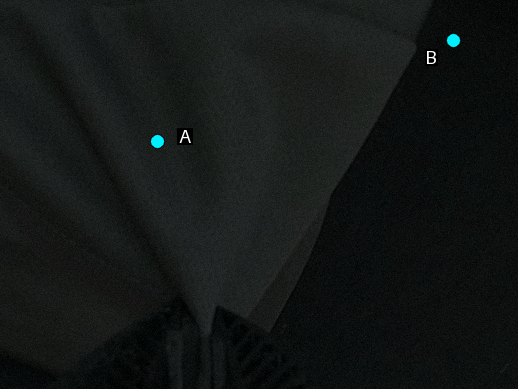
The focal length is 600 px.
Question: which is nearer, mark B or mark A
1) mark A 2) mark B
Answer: 1

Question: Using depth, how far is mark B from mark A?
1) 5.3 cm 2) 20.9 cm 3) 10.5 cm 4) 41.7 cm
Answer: 3

